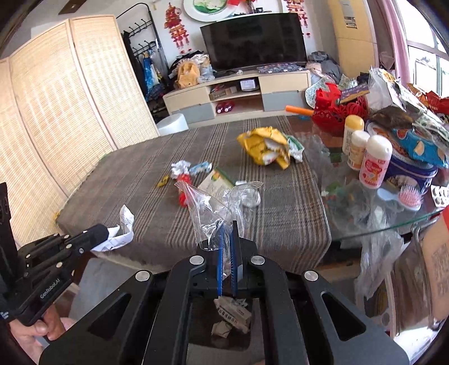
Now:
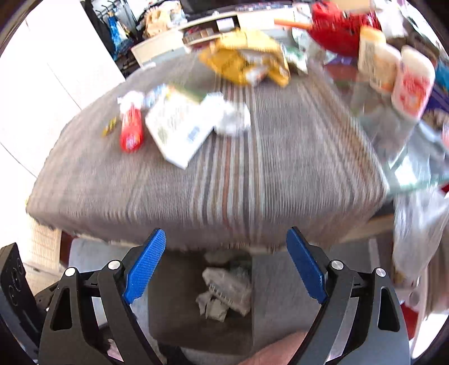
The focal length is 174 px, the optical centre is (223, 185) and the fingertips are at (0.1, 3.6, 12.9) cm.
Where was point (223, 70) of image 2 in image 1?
[250, 149]
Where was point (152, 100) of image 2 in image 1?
[198, 171]
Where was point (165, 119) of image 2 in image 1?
[213, 192]
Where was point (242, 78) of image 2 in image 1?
[260, 158]
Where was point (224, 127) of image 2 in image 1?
[246, 202]
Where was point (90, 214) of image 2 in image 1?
[152, 241]
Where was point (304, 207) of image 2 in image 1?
[282, 246]
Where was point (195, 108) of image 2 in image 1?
[230, 189]
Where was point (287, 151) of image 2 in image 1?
[277, 216]
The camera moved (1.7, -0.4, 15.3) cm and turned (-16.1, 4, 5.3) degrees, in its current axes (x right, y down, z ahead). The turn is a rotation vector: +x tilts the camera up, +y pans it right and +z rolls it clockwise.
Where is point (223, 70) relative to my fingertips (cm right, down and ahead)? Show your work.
Match in image 1: (250, 149)
Lens distortion: too large to triangulate
Estimated depth ≈ 20.8 cm
Right of the camera ≈ -0.1 cm
Down from the camera ≈ -16.2 cm
Offset = (right, down, depth) - fingertips = (-0.1, -16.2, 20.8) - (0.1, 3.6, 12.9) = (-0.2, -19.8, 7.9) cm
Between the fingers? no
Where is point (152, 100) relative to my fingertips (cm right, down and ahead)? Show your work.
Match in image 1: (198, 171)
Lens distortion: too large to triangulate
Estimated depth ≈ 25.8 cm
Right of the camera ≈ -12.4 cm
Down from the camera ≈ -14.7 cm
Offset = (right, down, depth) - fingertips = (-12.4, -14.7, 25.8) - (0.1, 3.6, 12.9) = (-12.5, -18.3, 12.9) cm
Between the fingers? no
